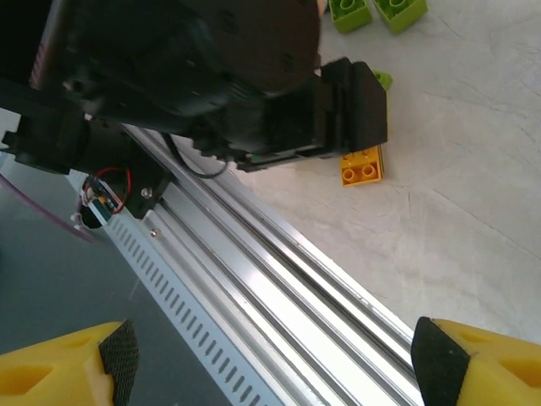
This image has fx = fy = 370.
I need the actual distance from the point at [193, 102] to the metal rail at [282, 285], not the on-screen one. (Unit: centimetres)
22.6 cm.
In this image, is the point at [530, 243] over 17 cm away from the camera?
Yep.
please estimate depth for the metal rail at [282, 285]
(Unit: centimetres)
33.3 cm.
